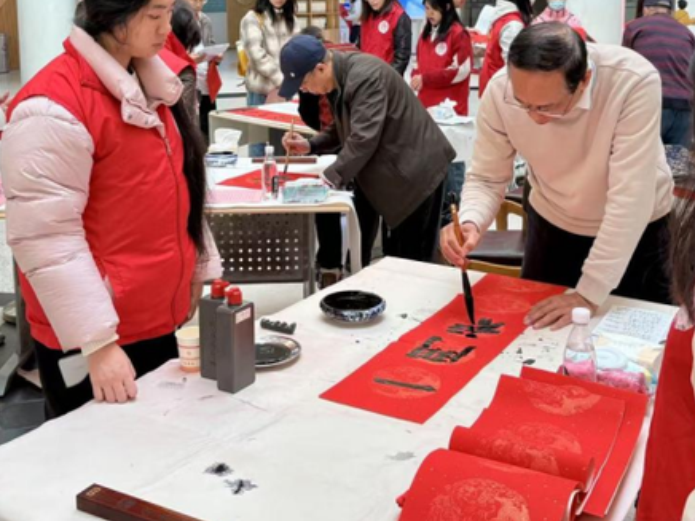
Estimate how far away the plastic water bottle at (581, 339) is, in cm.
185.9
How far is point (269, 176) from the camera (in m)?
3.986
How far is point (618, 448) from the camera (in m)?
1.644
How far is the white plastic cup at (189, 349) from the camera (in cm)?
193.4
